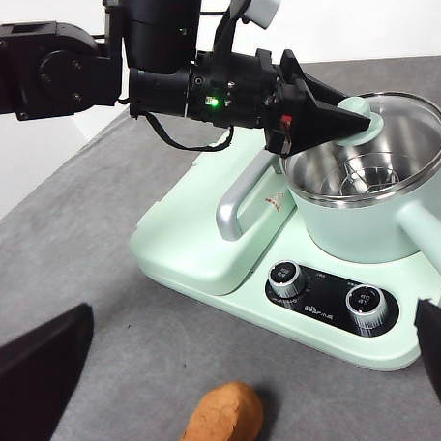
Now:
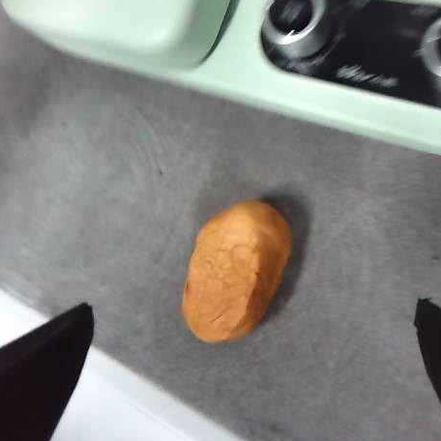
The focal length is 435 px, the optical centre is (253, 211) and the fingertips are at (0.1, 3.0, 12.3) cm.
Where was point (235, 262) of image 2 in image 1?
[221, 418]
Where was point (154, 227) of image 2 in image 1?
[168, 404]
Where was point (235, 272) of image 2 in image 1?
[220, 424]
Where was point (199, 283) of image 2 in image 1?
[193, 431]
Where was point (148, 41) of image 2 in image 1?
[204, 275]
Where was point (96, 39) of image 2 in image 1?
[174, 271]
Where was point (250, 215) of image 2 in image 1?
[238, 388]
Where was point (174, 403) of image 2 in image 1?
out of view
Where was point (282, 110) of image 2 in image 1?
[272, 327]
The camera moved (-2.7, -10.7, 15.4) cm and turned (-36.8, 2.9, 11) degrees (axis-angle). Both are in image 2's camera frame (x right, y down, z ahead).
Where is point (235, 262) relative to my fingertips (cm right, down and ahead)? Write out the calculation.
In image 1: (221, 418)
Lens distortion: small
Without the rotation = (221, 418) rotated by (36.8, -2.9, -11) degrees = (212, 130)
Disparity in y = 130 - 262 = -132 px
Pixels from centre = 130 - 211 = -81 px
Depth = (focal length * move down - pixels from centre * move ahead) / disparity = (435 * (-10.7) - (-81) * 15.4) / (-132) = (-4654.5 - (-1247.4)) / (-132) = -3407.1 / (-132) = 25.8 cm
Right of the camera = (x - centre x) * depth / focal length = (235 - 253) * 25.8 / 435 = -1.1 cm
Down from the camera = (y - centre y) * depth / focal length = (262 - 211) * 25.8 / 435 = 3.0 cm
Offset = (right, down, depth) - fingertips = (-1.1, 3.0, 25.8) - (0.1, 3.0, 12.3) = (-1.2, 0.0, 13.5) cm
If I closed now, would that point be between the fingertips? no
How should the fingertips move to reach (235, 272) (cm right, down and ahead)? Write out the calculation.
In image 1: (220, 424)
Lens distortion: small
Without the rotation = (220, 424) rotated by (36.8, -2.9, -11) degrees = (213, 135)
Disparity in y = 135 - 272 = -137 px
Pixels from centre = 135 - 211 = -76 px
Depth = (focal length * move down - pixels from centre * move ahead) / disparity = (435 * (-10.7) - (-76) * 15.4) / (-137) = (-4654.5 - (-1170.4)) / (-137) = -3484.1 / (-137) = 25.4 cm
Right of the camera = (x - centre x) * depth / focal length = (235 - 253) * 25.4 / 435 = -1.1 cm
Down from the camera = (y - centre y) * depth / focal length = (272 - 211) * 25.4 / 435 = 3.6 cm
Offset = (right, down, depth) - fingertips = (-1.1, 3.6, 25.4) - (0.1, 3.0, 12.3) = (-1.2, 0.6, 13.1) cm
If I closed now, would that point be between the fingertips? no
